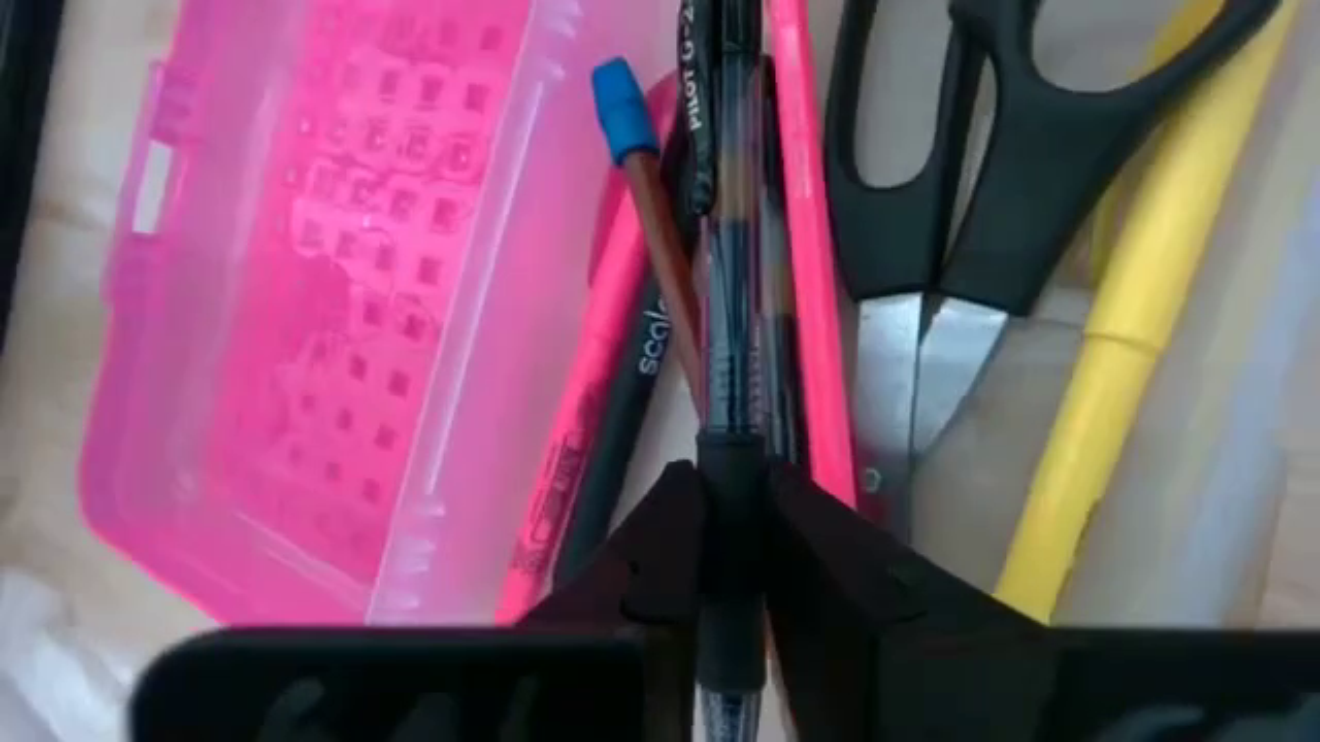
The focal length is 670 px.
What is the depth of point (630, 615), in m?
0.06
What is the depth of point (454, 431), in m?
0.14
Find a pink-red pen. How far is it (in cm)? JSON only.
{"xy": [803, 229], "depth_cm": 11.7}
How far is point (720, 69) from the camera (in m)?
0.10
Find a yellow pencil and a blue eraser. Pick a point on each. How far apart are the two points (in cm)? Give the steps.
Yellow pencil: at (1125, 332), depth ≈ 9.6 cm
Blue eraser: at (623, 112), depth ≈ 13.3 cm
Gap in the image plane ≈ 8.8 cm
Depth gap = 13.3 − 9.6 = 3.7 cm
Distance = √(gap in the image plane² + depth gap²) = √(8.8² + 3.7²) = 9.5 cm
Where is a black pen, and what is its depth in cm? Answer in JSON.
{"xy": [727, 310], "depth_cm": 9.6}
